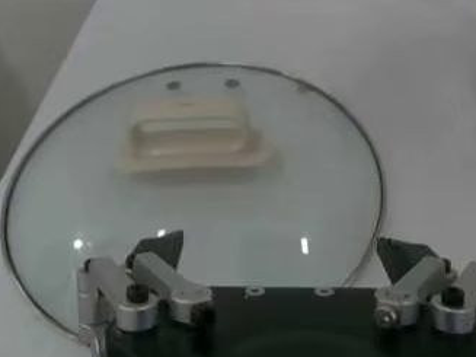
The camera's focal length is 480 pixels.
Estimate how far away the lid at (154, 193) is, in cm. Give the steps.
Physical size ≈ 27.9 cm
Edge pixels: (2, 221), (375, 154)
Size in pixels = √((375 - 2)² + (221 - 154)²) = 379 px
Depth = focal length × physical size / size in pixels = 480 × 27.9 / 379 = 35.3 cm
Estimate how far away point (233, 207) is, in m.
0.340
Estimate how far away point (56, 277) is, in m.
0.302
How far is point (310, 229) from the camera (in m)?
0.326
